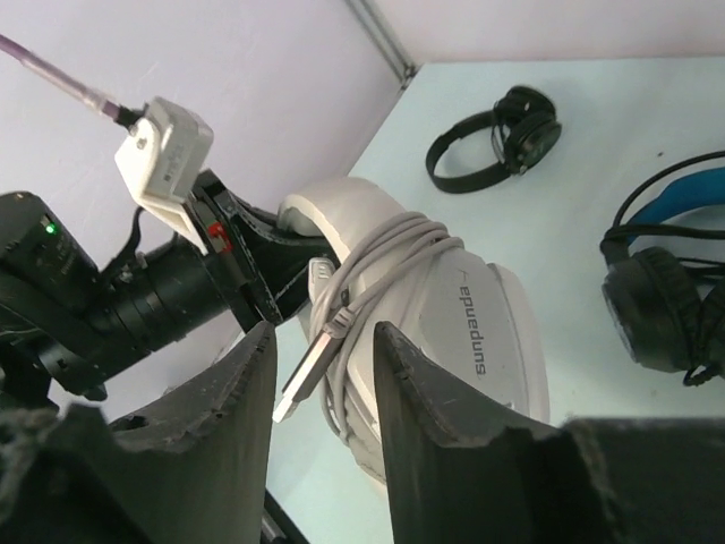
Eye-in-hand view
depth of the spot at pixel [117, 158]
[cm]
24.9 centimeters.

closer one? the spot at pixel [9, 69] / the spot at pixel [175, 85]
The spot at pixel [9, 69].

I'm wondering how far the spot at pixel [160, 253] is from the spot at pixel [9, 69]. [cm]
46.9 centimeters.

Which is further off, the spot at pixel [242, 92] or the spot at pixel [33, 156]?
The spot at pixel [242, 92].

Estimate how far from the lens the spot at pixel [675, 217] is. [cm]
50.2 centimeters.

I need to know: is the spot at pixel [160, 253] over 20 centimeters from the camera? Return a boolean.
True

need distance the spot at pixel [117, 158] to the spot at pixel [175, 85]
[cm]
50.2 centimeters.

